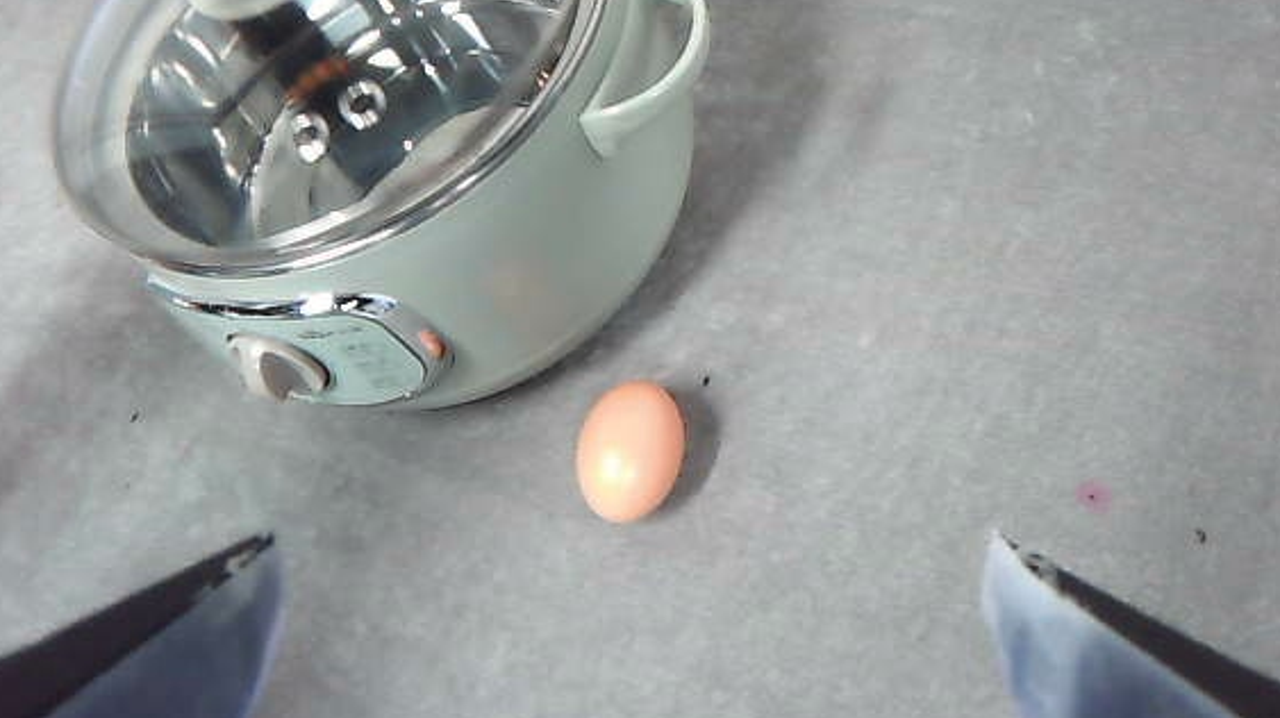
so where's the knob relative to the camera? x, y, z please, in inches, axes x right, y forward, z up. -5.7, 15.5, -0.1
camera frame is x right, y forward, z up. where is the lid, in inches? -6.8, 18.5, 4.7
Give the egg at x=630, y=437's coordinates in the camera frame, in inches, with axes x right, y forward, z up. -0.4, 15.7, -1.1
